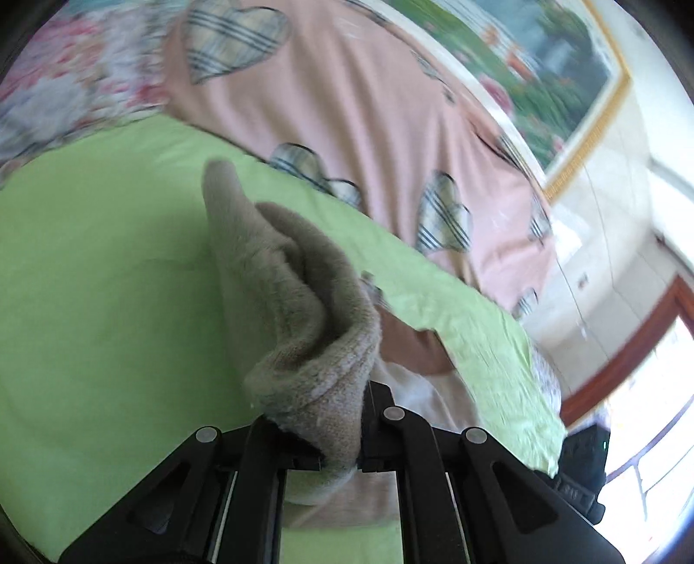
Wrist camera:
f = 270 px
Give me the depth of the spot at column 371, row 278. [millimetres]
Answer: 440 mm
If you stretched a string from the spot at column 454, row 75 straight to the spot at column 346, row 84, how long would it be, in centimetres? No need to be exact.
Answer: 33 cm
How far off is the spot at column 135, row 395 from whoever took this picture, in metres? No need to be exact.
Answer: 0.13 m
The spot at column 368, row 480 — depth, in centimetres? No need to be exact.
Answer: 16 cm
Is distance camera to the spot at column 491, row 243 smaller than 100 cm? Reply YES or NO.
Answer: YES
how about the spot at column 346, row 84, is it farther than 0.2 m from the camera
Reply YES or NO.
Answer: YES
